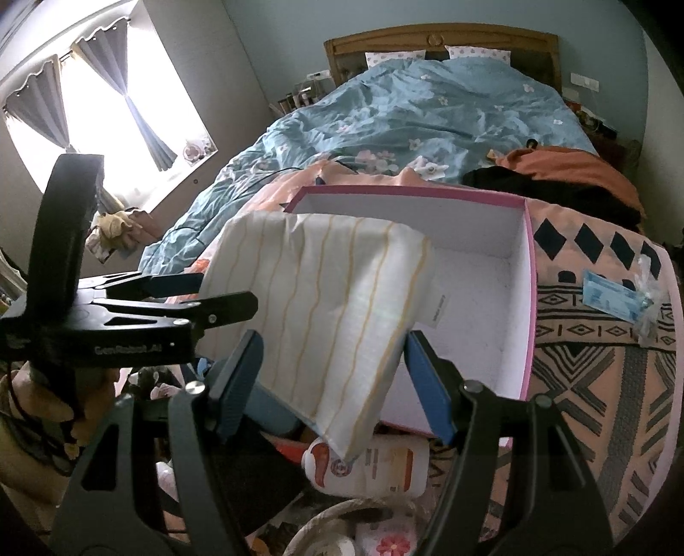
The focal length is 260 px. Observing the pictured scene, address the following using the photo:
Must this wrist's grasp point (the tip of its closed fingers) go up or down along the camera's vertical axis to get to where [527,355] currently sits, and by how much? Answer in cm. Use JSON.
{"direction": "down", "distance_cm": 2.6}

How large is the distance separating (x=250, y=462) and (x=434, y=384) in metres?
0.232

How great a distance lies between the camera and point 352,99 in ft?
4.415

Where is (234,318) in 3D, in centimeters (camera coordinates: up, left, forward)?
(-3.0, 5.9, 15.1)

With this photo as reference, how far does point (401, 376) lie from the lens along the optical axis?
0.257 m

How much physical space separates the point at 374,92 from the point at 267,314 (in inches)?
64.05

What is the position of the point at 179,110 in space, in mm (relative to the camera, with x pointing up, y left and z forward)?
(1454, 1398, 1789)

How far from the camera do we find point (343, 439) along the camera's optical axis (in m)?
0.111

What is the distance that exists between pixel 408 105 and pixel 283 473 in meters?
1.249

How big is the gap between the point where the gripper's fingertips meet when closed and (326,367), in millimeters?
18

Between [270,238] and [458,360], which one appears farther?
[458,360]

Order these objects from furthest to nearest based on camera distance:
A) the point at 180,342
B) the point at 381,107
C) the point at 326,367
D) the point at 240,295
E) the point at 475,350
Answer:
the point at 381,107 > the point at 475,350 > the point at 240,295 > the point at 326,367 > the point at 180,342

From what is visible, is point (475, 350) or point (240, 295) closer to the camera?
point (240, 295)

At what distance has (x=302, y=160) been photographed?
3.065 ft

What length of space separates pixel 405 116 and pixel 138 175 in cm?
224.5

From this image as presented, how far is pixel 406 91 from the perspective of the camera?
44.86 inches

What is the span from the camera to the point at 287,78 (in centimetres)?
203.9

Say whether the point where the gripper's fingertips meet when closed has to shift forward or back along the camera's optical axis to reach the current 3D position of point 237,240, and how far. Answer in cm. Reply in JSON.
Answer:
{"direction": "forward", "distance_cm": 7.4}

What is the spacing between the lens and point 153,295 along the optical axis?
0.588 ft

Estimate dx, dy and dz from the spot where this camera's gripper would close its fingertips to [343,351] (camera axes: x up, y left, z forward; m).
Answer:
(-0.006, -0.005, 0.002)

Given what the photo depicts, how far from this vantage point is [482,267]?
0.300 metres

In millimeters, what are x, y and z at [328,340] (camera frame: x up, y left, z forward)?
(-40, 1, 141)

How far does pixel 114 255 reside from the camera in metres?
1.516

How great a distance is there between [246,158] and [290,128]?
286 millimetres

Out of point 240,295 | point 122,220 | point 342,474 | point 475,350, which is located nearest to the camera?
point 240,295

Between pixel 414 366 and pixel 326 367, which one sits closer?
pixel 414 366

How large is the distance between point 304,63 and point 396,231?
2517 millimetres
